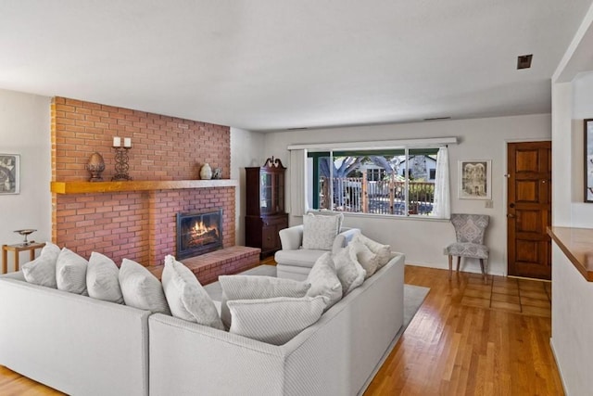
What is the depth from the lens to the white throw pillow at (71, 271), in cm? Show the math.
Edges: (71, 250), (71, 293)
Actual span across the line of sight ≈ 27.8 cm
Span in the image = 293 − 250 = 43 px
Focal length ≈ 370 px
Distance = focal length × actual span ÷ span in the image = 370 × 27.8 ÷ 43 = 239.2 cm
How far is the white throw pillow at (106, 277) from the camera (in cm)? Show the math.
Edges: (103, 254), (103, 300)
Actual span across the line of sight ≈ 28.3 cm
Span in the image = 300 − 254 = 46 px
Distance = focal length × actual span ÷ span in the image = 370 × 28.3 ÷ 46 = 227.6 cm
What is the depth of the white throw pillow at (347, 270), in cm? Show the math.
Edges: (338, 250), (357, 287)
Actual span across the line of sight ≈ 28.8 cm
Span in the image = √((357 − 338)² + (287 − 250)²) = 42 px
Distance = focal length × actual span ÷ span in the image = 370 × 28.8 ÷ 42 = 253.7 cm
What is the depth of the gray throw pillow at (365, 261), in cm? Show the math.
Edges: (353, 240), (371, 275)
Actual span across the line of sight ≈ 30.9 cm
Span in the image = √((371 − 353)² + (275 − 240)²) = 39 px
Distance = focal length × actual span ÷ span in the image = 370 × 30.9 ÷ 39 = 293.2 cm
